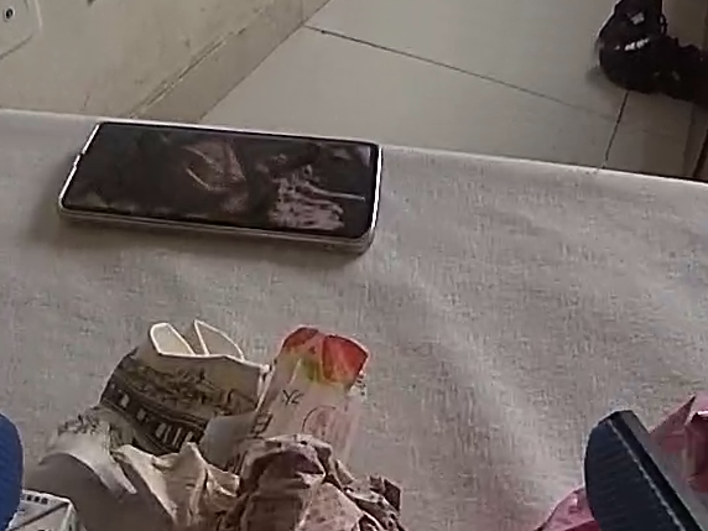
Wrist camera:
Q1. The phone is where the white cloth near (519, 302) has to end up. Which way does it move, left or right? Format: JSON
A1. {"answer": "left"}

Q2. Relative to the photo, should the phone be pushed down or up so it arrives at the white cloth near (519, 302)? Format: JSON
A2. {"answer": "down"}

